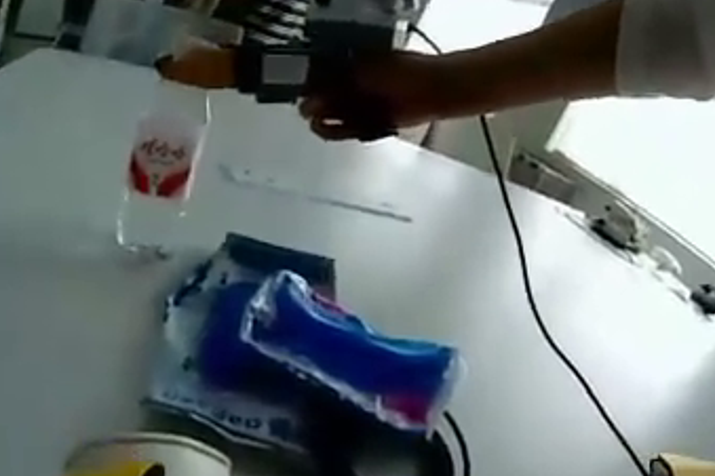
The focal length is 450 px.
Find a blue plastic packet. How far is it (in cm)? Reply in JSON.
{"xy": [397, 380], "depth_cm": 26.5}
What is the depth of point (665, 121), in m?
2.290
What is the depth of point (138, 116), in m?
0.560
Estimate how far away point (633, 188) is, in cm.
245.1
